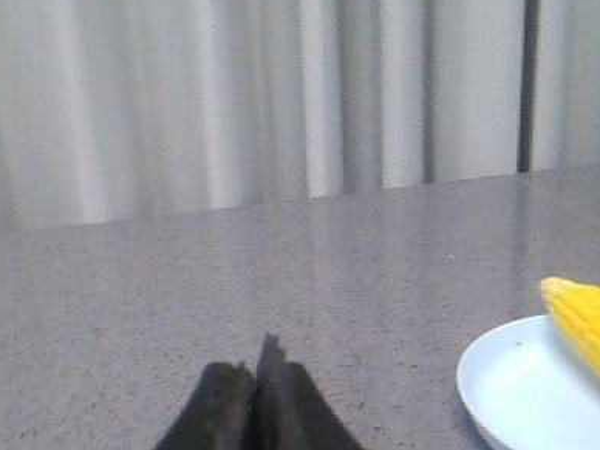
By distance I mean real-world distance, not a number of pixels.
A straight line from the point at 353,393 to the point at 528,90 would be 20.7 in long.
The vector from the point at 173,152 to the point at 365,252 has a length of 9.8 in.
The point at 353,393 and the point at 528,90 differ in depth, and the closer of them is the point at 353,393.
From the lens, the point at 365,252 is about 25.9 in away.
The point at 302,48 is at a depth of 30.6 in.
